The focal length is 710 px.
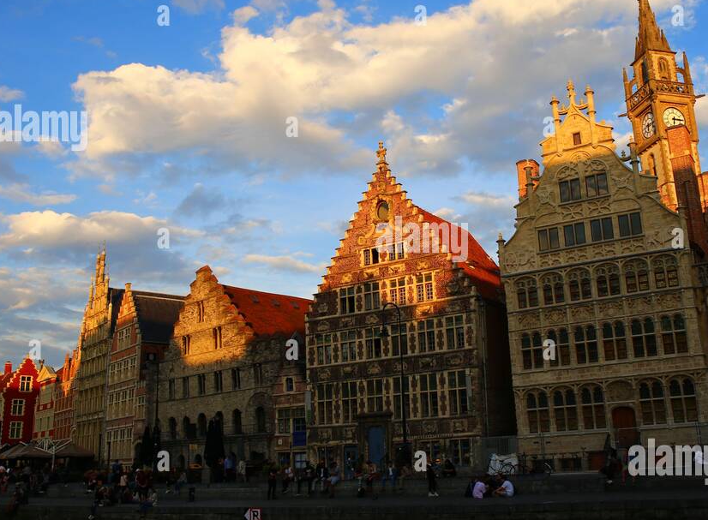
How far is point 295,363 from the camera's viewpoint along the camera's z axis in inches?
2073

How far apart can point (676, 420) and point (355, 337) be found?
21094 millimetres

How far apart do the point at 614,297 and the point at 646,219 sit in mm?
4697

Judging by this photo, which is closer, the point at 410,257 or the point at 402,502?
the point at 402,502

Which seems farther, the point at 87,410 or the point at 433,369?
the point at 87,410

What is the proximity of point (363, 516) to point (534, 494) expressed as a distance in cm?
684

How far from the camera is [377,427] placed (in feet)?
150

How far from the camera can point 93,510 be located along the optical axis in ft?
122

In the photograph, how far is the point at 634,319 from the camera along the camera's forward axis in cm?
3797

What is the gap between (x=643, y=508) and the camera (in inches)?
882

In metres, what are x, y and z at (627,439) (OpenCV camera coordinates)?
(14.67, 9.66, 36.90)

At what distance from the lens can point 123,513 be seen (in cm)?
3607

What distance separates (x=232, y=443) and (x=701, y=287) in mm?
35330

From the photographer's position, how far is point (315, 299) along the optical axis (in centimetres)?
5108

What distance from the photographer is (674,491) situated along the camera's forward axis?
80.1 ft

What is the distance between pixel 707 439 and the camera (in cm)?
3417

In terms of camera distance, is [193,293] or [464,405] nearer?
[464,405]

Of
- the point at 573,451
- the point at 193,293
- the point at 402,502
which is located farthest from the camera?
the point at 193,293

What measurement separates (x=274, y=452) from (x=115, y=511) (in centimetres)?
1613

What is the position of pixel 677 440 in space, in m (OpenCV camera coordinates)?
(16.75, 9.38, 35.42)

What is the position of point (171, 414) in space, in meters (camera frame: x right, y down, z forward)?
(-15.44, 13.20, 62.32)

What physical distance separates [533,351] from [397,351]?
9192 mm

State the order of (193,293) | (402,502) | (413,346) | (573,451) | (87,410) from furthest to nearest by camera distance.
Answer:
1. (87,410)
2. (193,293)
3. (413,346)
4. (573,451)
5. (402,502)
